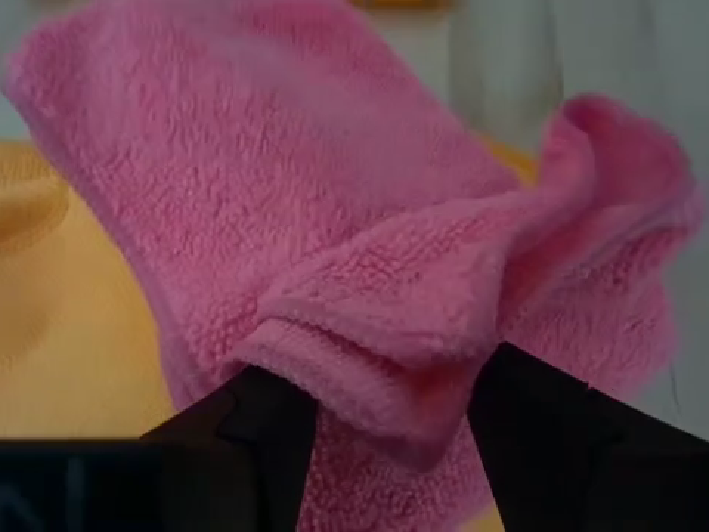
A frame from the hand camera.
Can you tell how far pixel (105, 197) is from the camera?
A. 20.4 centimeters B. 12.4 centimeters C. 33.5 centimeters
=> B. 12.4 centimeters
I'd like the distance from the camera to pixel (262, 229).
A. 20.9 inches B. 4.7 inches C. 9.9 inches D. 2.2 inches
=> B. 4.7 inches
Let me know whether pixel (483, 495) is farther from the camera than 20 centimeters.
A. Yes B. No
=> B. No
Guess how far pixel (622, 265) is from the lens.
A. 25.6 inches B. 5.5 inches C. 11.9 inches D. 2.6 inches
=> B. 5.5 inches
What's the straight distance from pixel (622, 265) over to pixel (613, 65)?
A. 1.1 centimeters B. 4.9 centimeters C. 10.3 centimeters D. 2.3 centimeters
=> C. 10.3 centimeters
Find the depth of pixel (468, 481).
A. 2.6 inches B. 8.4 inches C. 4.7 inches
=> C. 4.7 inches
